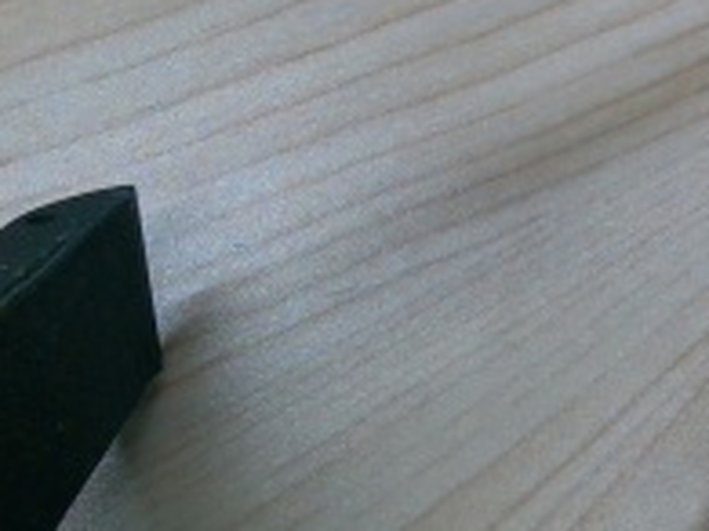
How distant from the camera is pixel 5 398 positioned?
0.07 metres

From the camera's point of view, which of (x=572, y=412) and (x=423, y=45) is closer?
(x=572, y=412)

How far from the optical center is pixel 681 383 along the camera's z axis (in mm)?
92

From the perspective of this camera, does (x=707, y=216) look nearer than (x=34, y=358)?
No

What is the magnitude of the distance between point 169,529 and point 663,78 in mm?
87

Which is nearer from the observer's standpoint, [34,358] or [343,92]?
[34,358]

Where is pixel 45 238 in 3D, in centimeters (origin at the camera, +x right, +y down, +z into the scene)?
(-2.8, -0.3, 7.8)

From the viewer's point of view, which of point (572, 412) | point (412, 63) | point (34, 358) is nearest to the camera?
point (34, 358)

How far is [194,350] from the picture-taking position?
0.10m

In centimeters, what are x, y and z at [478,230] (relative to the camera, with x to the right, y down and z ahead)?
(1.6, -0.5, 10.2)

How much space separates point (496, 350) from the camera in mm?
97

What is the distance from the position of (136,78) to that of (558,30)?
0.06 meters

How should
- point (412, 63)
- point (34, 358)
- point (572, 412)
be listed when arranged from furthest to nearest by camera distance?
1. point (412, 63)
2. point (572, 412)
3. point (34, 358)

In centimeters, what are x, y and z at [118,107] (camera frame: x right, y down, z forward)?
(-3.3, -2.2, 11.5)

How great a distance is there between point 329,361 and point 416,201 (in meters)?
0.02

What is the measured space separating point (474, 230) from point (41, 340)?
2.10 inches

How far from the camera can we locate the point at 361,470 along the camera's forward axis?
93mm

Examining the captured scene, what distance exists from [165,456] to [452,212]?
4.6 cm

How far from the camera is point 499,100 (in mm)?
109

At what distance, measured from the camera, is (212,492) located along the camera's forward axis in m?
0.10

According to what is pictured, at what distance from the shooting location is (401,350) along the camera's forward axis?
98 mm

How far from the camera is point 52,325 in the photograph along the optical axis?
0.07 m
